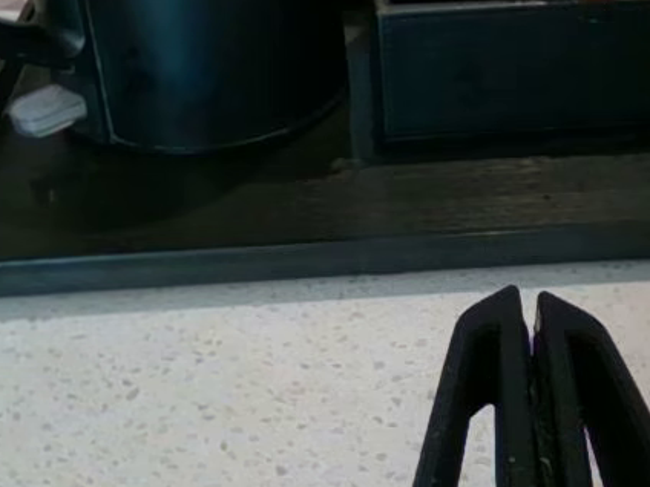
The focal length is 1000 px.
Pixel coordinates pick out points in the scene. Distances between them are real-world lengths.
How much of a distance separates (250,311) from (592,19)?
18.8 cm

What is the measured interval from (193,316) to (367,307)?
64 mm

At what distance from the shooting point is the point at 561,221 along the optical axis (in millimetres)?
400

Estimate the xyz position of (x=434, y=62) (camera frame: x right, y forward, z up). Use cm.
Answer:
(4.7, 43.4, 7.6)

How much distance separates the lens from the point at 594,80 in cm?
43.9

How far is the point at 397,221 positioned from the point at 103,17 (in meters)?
0.14

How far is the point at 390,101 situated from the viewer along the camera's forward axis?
1.459ft

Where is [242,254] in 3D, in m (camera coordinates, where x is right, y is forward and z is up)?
(-0.029, 0.378, -0.005)

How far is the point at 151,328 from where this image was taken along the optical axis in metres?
0.38

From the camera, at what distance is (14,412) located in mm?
343

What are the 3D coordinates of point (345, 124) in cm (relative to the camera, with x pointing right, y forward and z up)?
(1.1, 47.3, 5.3)

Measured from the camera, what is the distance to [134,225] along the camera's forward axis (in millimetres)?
418

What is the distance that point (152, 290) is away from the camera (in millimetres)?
391

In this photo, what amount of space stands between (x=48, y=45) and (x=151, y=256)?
0.362 feet

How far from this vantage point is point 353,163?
44.8 cm

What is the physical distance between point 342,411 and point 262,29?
0.593 ft

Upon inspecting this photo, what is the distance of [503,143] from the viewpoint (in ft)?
1.48

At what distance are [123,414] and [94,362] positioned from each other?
2.8 centimetres
